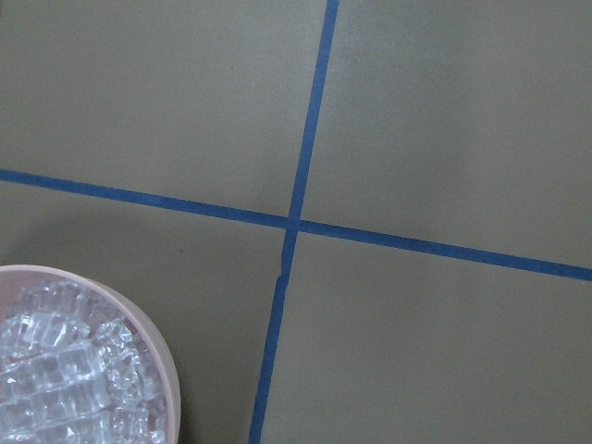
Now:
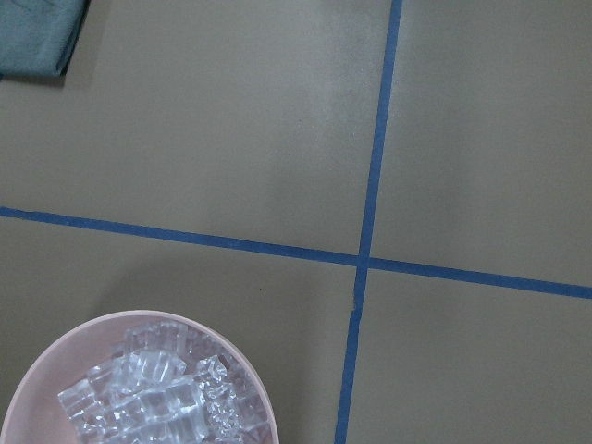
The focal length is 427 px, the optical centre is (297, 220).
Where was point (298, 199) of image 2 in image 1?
[226, 154]
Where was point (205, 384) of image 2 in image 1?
[106, 349]
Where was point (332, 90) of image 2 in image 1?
[268, 35]
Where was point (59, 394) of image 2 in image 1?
out of view
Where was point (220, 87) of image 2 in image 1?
[145, 27]
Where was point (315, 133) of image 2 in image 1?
[248, 83]
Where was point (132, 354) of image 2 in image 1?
[24, 315]
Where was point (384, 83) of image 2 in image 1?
[325, 31]
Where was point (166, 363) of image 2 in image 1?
[63, 325]
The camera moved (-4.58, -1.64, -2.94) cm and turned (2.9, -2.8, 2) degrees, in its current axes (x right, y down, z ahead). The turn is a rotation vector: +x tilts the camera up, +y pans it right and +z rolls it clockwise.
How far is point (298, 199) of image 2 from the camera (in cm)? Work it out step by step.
Same point in image 1: (226, 154)
Lens distortion: small
Corrected for the turn = (226, 154) rotated by (-2.9, 2.8, -2) degrees = (246, 178)
Shift in x = 246 - 298 = -52 px
Pixels from centre = 246 - 297 = -51 px
Depth = (focal length * move right - pixels from centre * move ahead) / shift = (427 * (-4.58) - (-51) * (-2.94)) / (-52) = (-1955.66 - 149.94) / (-52) = -2105.6 / (-52) = 40.5 cm
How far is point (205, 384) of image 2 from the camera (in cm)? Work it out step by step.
Same point in image 1: (106, 349)
Lens distortion: small
Corrected for the turn = (106, 349) rotated by (-2.9, 2.8, -2) degrees = (132, 376)
Shift in x = 132 - 205 = -73 px
Pixels from centre = 132 - 297 = -165 px
Depth = (focal length * move right - pixels from centre * move ahead) / shift = (427 * (-4.58) - (-165) * (-2.94)) / (-73) = (-1955.66 - 485.1) / (-73) = -2440.76 / (-73) = 33.4 cm
